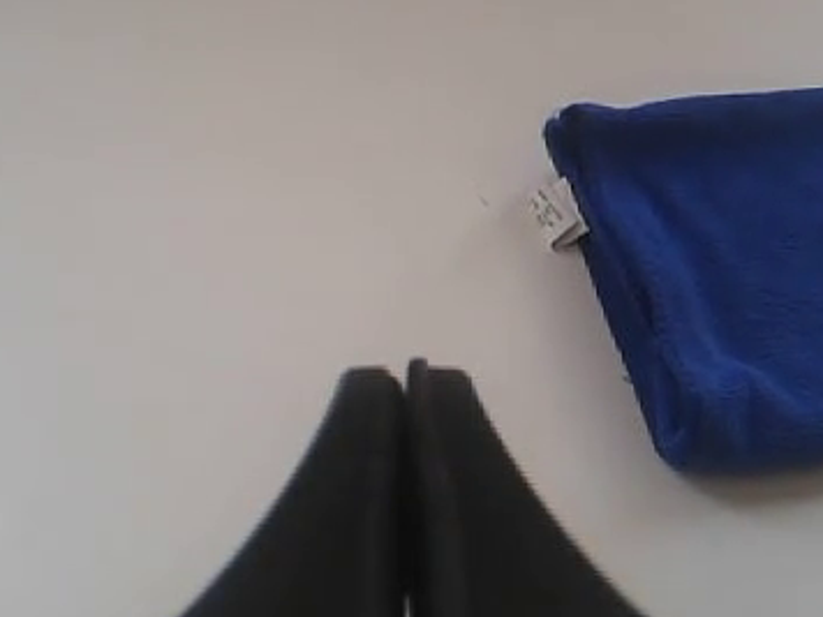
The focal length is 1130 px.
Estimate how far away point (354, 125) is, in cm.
51.6
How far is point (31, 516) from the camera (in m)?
0.385
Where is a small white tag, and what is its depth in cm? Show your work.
Position in the image: (553, 204)
Opposite edges: (544, 185), (570, 247)
Span in pixels = sqrt((570 - 544)^2 + (247 - 185)^2) = 67 px
Actual span: about 2.8 cm
Depth = focal length * actual span / span in pixels = 1130 * 2.8 / 67 = 47.2 cm
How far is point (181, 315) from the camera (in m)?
0.442
